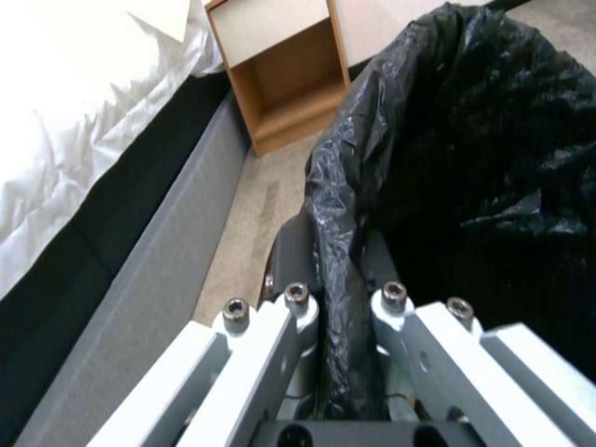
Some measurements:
Input: What depth does the camera see pixel (448, 69) at?
A: 6.0 in
B: 2.9 in
Output: A
Input: How far do you reckon pixel (206, 30) is from pixel (46, 239)?
A: 13.6 in
B: 27.3 in
Output: B
Input: What is the distance between pixel (404, 351) and pixel (569, 397), measured point to point?
A: 2.9 in
B: 1.4 in
Output: B
Input: please estimate depth for pixel (158, 231)
A: 39.7 in
B: 26.5 in
Output: B
Input: Tell me how far into the scene pixel (206, 30) sits, measured from the camera.
A: 23.7 in
B: 36.9 in
Output: B
Input: At what distance from the camera does pixel (569, 397) appear?
A: 2.4 in
B: 4.4 in
Output: A
